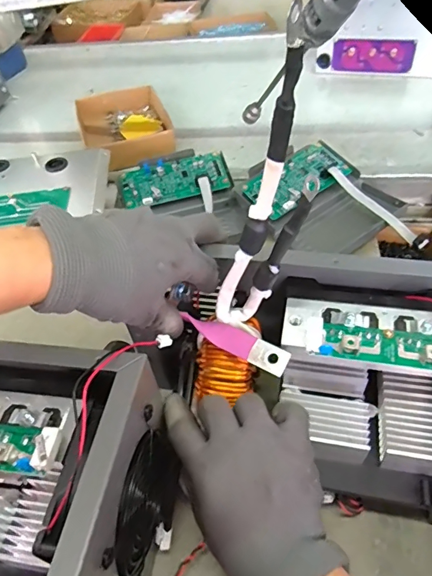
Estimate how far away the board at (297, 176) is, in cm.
56.1
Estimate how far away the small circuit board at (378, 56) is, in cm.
78.4
